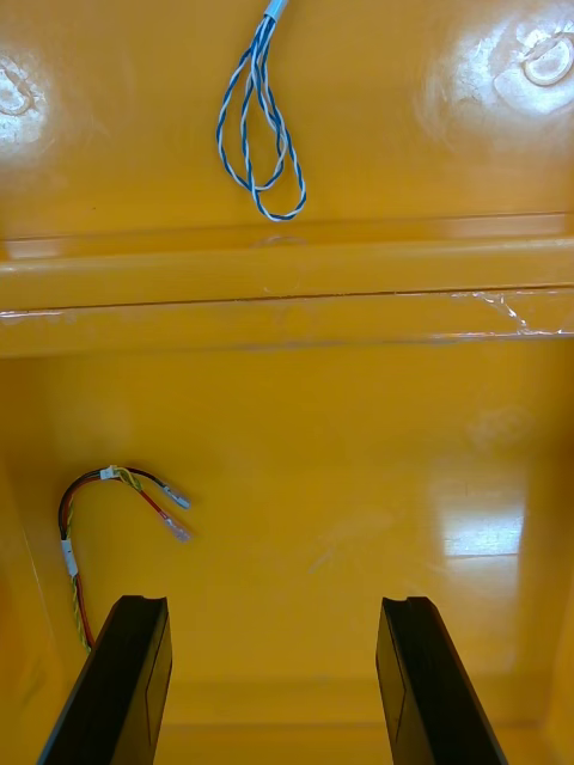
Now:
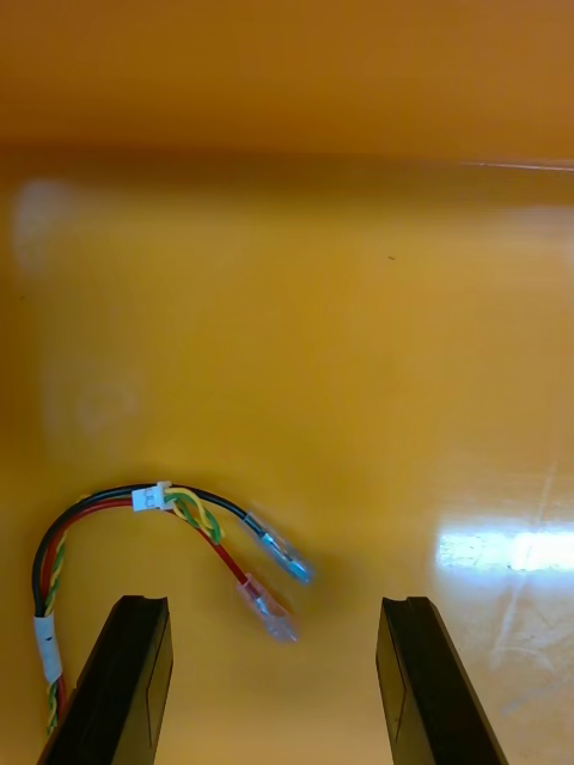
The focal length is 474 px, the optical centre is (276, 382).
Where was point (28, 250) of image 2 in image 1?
[43, 373]
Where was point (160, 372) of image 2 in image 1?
[106, 417]
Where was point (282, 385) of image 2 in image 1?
[159, 418]
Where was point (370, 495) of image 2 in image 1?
[208, 463]
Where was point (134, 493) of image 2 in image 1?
[101, 471]
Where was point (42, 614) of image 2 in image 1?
[64, 538]
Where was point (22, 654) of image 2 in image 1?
[56, 562]
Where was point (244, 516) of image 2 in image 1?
[153, 478]
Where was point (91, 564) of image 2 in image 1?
[86, 510]
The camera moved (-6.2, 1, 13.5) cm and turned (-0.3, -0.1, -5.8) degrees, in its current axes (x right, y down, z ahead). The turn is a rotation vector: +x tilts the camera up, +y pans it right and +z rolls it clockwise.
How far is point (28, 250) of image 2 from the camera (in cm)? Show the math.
In image 1: (43, 373)
Lens distortion: small
With the camera's turn undone = (43, 373) rotated by (0.3, 0.1, 5.8) degrees = (46, 347)
Shift in y = 347 - 250 = 97 px
Pixels from centre = 347 - 382 = -35 px
Depth = (focal length × move down - pixels from centre × move ahead) / shift = (474 × 1 - (-35) × 13.5) / 97 = (474 - (-472.5)) / 97 = 946.5 / 97 = 9.8 cm
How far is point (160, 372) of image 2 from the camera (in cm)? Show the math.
In image 1: (106, 417)
Lens distortion: small
With the camera's turn undone = (106, 417) rotated by (0.3, 0.1, 5.8) degrees = (104, 397)
Shift in x = 104 - 160 = -56 px
Pixels from centre = 104 - 276 = -172 px
Depth = (focal length × move right - pixels from centre × move ahead) / shift = (474 × (-6.2) - (-172) × 13.5) / (-56) = (-2938.8 - (-2322)) / (-56) = -616.8 / (-56) = 11.0 cm
